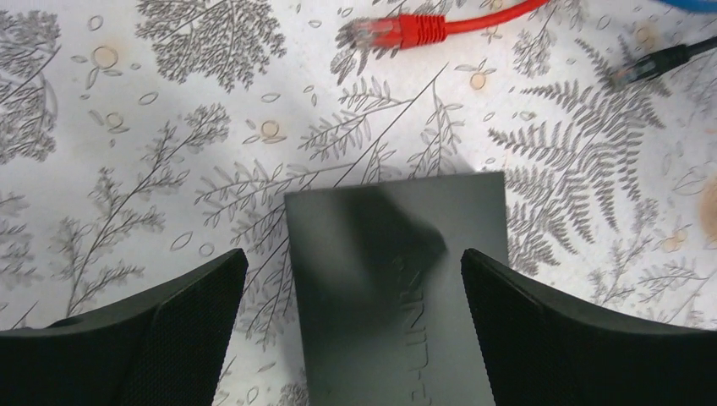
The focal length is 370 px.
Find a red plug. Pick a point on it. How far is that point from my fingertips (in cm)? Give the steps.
Where the fingertips would meet: at (354, 252), depth ≈ 14.9 cm
Red plug: at (407, 31), depth ≈ 16.6 cm
Ahead = object depth − fingertip depth = 16.6 − 14.9 = 1.7 cm
Right of the fingertips ≈ 2.4 cm
Down from the fingertips ≈ -9.9 cm
Straight-line distance = √(ahead² + right² + down²) = √(1.7² + 2.4² + (-9.9)²) = 10.3 cm
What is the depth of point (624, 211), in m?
0.212
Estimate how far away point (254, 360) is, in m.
0.174
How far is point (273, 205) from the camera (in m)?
0.170
